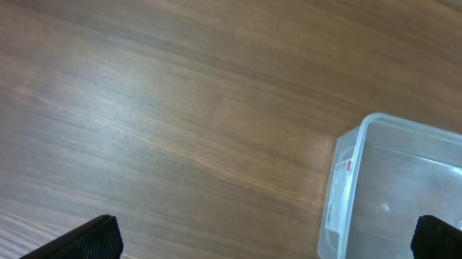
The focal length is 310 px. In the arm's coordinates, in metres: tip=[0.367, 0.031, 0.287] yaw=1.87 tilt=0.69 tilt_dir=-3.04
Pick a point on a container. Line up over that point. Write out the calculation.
Container: at (414, 170)
Going straight down, the gripper lands at: (229, 200)
Offset right in the picture ≈ 0.258 m
Offset up in the picture ≈ 0.041 m
Picture right, in the arm's axes = (cos(yaw), sin(yaw)) = (cos(1.87), sin(1.87)) = (-0.295, 0.956)
Picture up, in the arm's axes = (-sin(yaw), cos(yaw)) = (-0.956, -0.295)
Move = offset right × picture right + offset up × picture up = 0.258 × (-0.295, 0.956) + 0.041 × (-0.956, -0.295) = (-0.115, 0.235) m
Target = tip + move = (0.367, 0.031) + (-0.115, 0.235) = (0.252, 0.266) m
Length of the move = √((-0.115)² + 0.235²) = 0.262 m
Lined up to begin with (within 0.02 m)? 0.262 ≥ 0.02, so no
